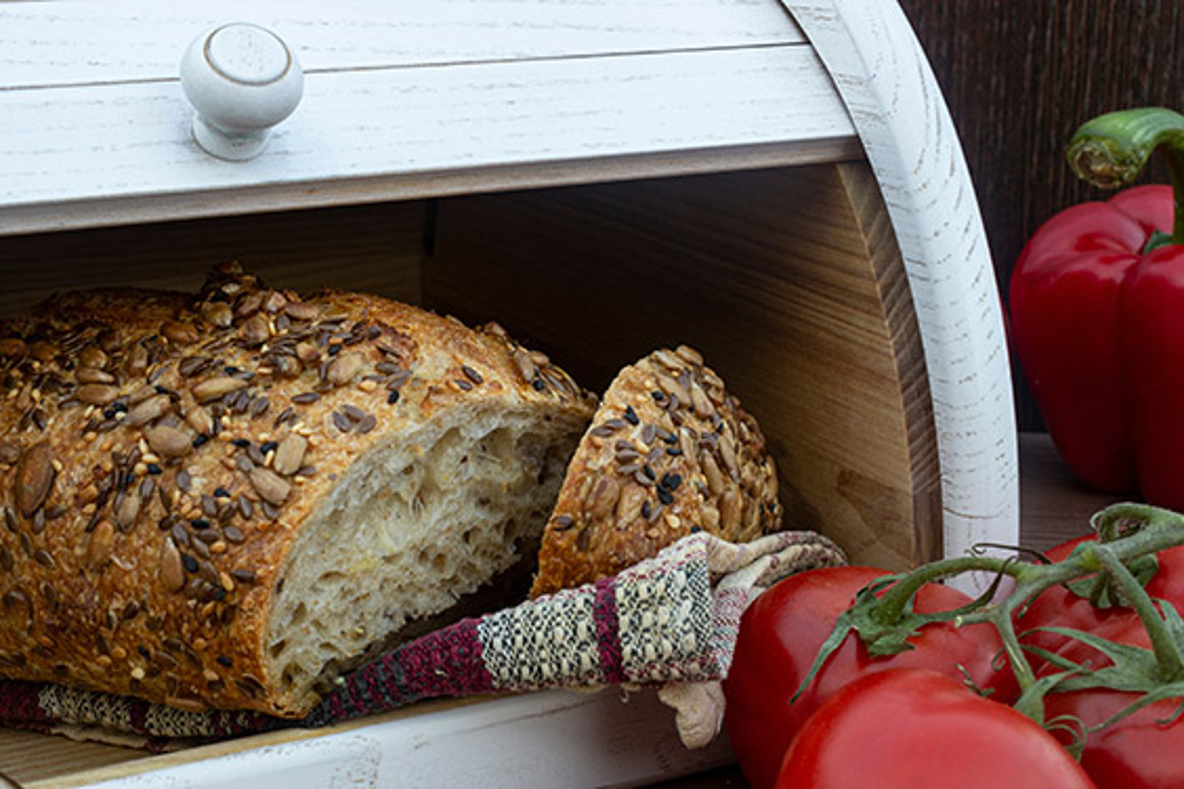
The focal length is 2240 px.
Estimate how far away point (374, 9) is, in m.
0.614
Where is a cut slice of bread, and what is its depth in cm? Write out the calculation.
Position in the image: (658, 473)
Opposite edges: (532, 588), (737, 403)
Apparent span = √((737 − 532)² + (588 − 403)²) = 276 px
Actual span ≈ 7.8 cm
Depth = focal length × actual span ÷ apparent span = 2240 × 7.8 ÷ 276 = 63.3 cm
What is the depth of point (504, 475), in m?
0.654
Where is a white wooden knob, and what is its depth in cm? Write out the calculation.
Position in the image: (240, 87)
Opposite edges: (229, 158), (246, 24)
Apparent span = √((246 − 229)² + (158 − 24)²) = 135 px
Actual span ≈ 3.4 cm
Depth = focal length × actual span ÷ apparent span = 2240 × 3.4 ÷ 135 = 56.4 cm
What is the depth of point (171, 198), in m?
0.573
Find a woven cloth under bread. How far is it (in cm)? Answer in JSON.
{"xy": [433, 666], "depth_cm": 60.6}
